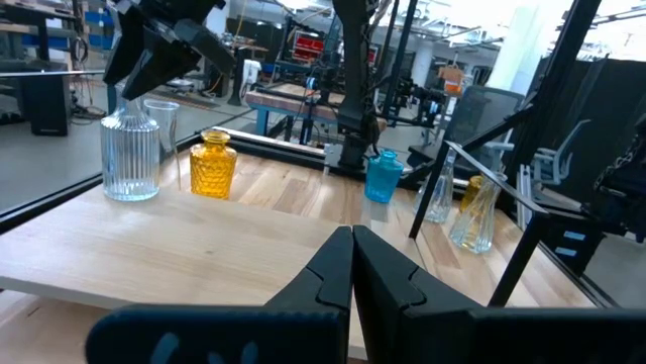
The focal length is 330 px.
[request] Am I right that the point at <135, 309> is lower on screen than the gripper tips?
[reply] Yes
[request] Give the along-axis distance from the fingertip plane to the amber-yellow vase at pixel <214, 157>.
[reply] 39.2 centimeters
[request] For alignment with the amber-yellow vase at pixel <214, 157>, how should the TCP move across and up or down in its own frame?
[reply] Left 18.2 centimeters / down 7.7 centimeters
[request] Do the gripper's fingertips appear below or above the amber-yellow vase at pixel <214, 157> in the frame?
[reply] Below
